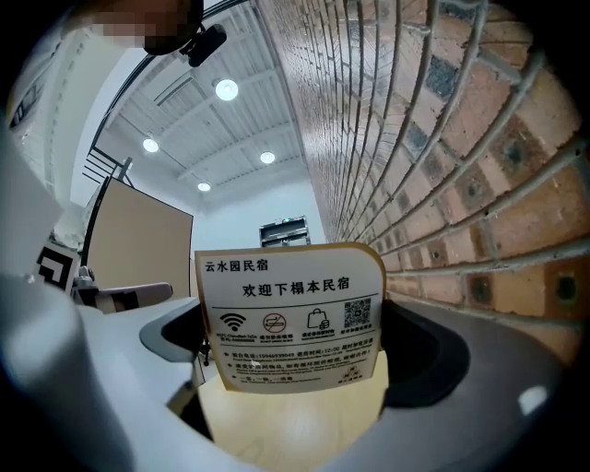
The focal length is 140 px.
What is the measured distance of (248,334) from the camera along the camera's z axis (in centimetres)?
7.4

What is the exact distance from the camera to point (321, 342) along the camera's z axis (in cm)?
7.5

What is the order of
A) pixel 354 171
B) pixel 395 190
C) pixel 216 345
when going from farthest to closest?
pixel 354 171 → pixel 395 190 → pixel 216 345

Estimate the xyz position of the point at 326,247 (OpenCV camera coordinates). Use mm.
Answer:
(20, 9, 81)

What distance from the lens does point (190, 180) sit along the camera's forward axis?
4.998m

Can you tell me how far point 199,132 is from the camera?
339.6cm

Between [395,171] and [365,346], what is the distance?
12.69 inches

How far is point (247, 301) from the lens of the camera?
0.076 m

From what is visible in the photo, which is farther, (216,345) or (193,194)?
(193,194)

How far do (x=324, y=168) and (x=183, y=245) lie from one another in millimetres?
1547

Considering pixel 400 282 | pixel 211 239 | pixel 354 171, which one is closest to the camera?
pixel 400 282

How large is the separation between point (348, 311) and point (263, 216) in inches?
218.91

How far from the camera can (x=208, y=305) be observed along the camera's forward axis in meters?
0.075

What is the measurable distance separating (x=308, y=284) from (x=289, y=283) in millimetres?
11

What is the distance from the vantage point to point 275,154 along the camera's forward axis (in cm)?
525.3

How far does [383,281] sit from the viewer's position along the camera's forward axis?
0.080 meters

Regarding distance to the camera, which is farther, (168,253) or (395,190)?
(168,253)

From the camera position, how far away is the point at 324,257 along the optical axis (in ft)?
0.261

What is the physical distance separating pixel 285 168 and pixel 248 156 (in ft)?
5.296

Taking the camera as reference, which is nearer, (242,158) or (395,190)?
(395,190)

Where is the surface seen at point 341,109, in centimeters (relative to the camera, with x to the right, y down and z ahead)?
(17.6, -45.4, 39.2)

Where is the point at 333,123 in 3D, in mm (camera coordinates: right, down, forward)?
(188, -521, 542)

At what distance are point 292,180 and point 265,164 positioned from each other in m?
1.462
